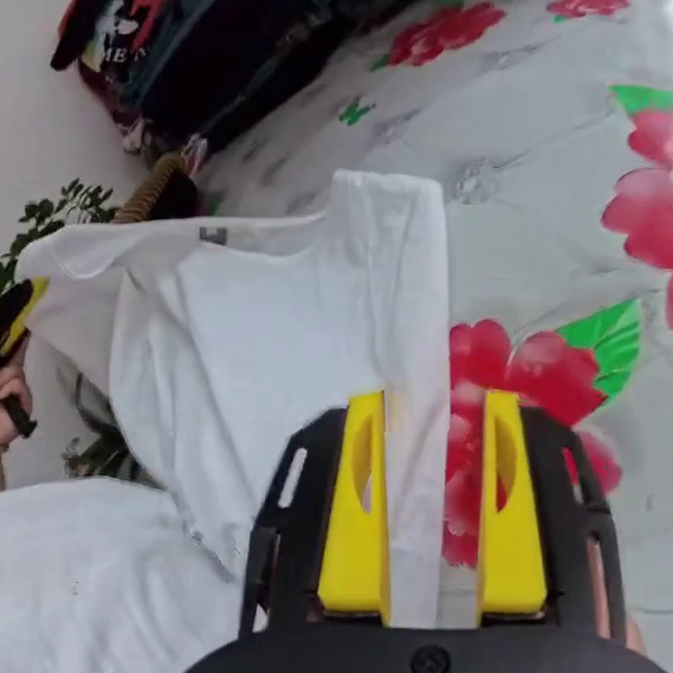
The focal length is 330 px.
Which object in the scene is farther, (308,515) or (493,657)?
(308,515)

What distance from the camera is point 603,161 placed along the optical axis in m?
0.132

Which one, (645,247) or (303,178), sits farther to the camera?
(303,178)

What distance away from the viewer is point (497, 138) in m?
0.187

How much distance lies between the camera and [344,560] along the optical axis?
5.9 cm

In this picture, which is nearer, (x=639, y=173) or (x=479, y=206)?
(x=639, y=173)

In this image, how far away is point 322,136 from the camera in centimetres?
34.9

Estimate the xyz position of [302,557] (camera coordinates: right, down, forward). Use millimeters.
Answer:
(-10, 46, 61)

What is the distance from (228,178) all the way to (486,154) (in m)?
0.467

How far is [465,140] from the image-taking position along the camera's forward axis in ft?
0.673

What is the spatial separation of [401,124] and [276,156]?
214mm

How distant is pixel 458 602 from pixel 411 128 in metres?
0.341

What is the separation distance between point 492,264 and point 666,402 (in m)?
0.115

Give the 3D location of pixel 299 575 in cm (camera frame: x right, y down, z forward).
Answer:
(-1.0, 4.8, 5.7)

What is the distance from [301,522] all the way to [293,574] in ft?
0.044

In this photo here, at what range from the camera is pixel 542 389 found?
0.438 feet

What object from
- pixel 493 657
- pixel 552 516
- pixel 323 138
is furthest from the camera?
pixel 323 138

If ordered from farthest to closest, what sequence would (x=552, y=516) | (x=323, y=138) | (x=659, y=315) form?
(x=323, y=138), (x=659, y=315), (x=552, y=516)

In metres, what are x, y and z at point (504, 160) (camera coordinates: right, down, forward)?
(0.098, -0.117, 0.179)

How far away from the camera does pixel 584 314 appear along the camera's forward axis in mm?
127

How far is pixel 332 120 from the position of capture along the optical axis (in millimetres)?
345

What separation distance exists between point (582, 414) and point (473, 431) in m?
0.057

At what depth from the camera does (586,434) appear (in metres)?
0.113
